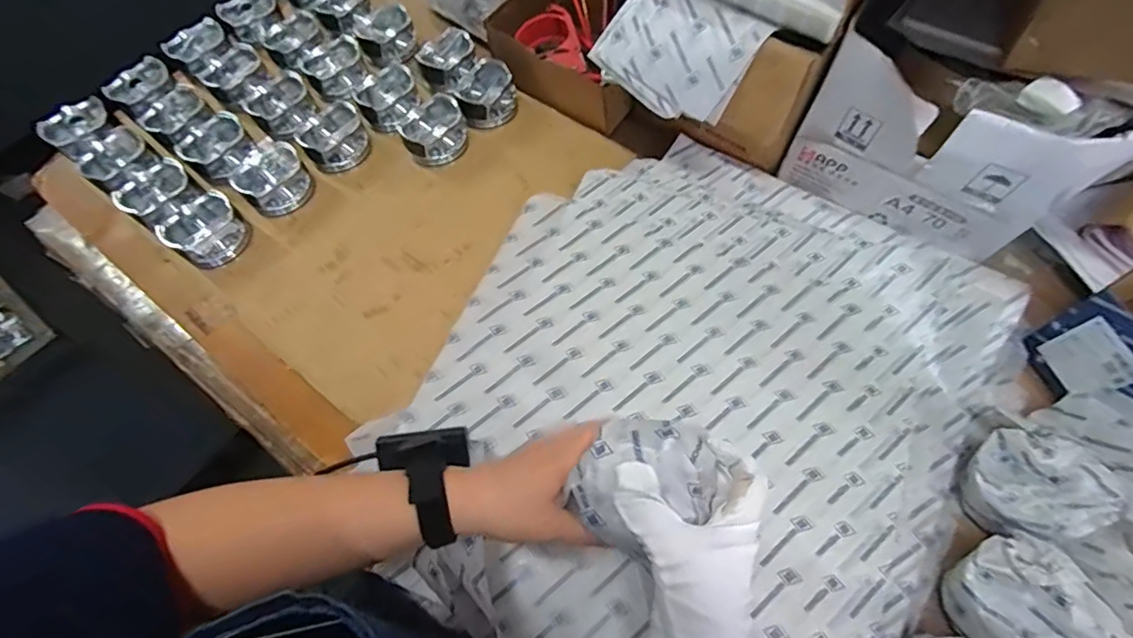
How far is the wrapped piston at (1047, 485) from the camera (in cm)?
45.6
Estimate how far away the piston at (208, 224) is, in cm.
64.0
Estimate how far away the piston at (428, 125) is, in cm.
68.9
